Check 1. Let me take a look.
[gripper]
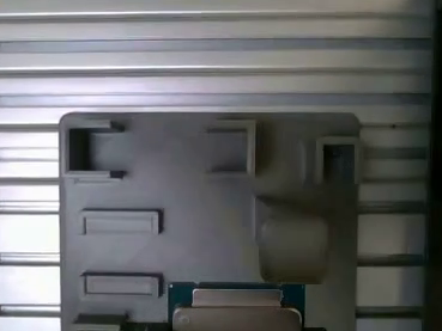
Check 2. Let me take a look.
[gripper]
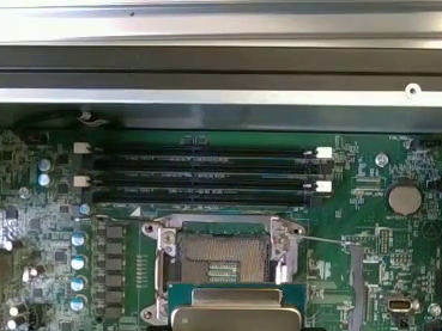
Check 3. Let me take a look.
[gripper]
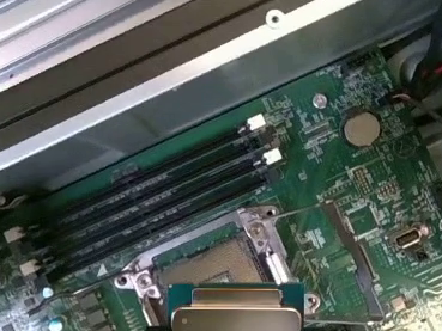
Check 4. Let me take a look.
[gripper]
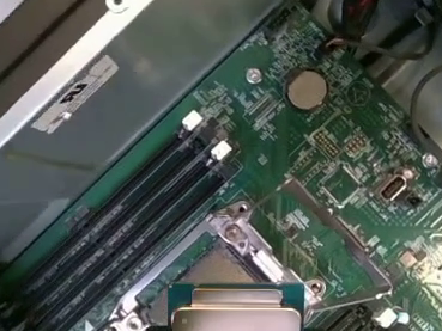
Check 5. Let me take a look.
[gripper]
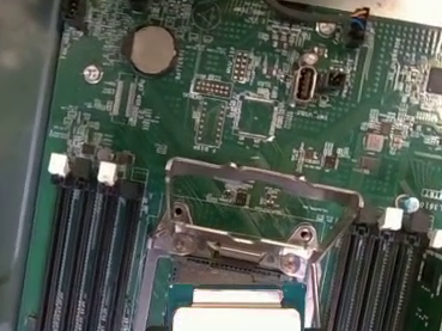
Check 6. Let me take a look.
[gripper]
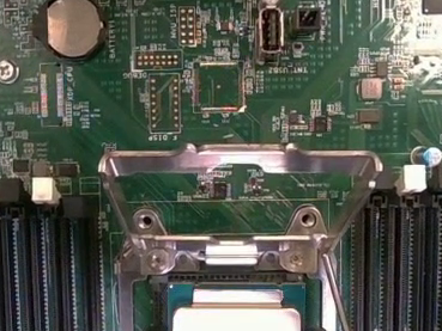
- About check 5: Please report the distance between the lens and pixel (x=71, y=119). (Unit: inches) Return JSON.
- {"estimate_in": 8.2}
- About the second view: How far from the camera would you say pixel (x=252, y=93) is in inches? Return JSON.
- {"estimate_in": 6.1}
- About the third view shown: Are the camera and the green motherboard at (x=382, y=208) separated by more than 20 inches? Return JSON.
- {"estimate": false}
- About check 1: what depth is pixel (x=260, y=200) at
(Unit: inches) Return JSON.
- {"estimate_in": 13.2}
